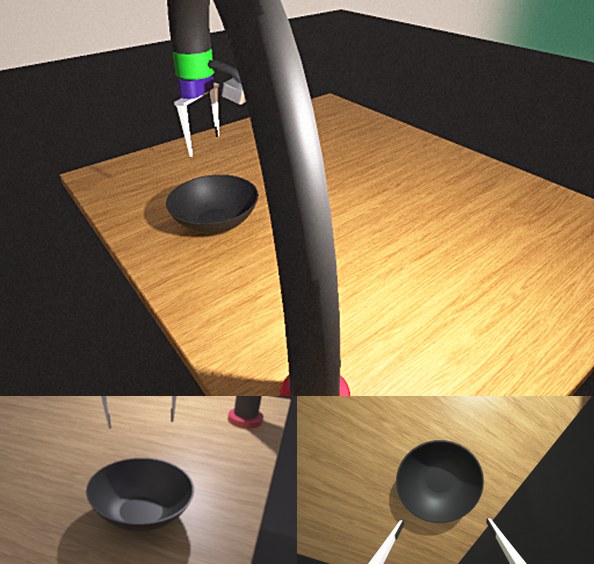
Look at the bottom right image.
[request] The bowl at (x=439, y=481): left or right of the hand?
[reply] left
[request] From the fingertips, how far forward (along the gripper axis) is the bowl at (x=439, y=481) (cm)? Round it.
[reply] 17 centimeters
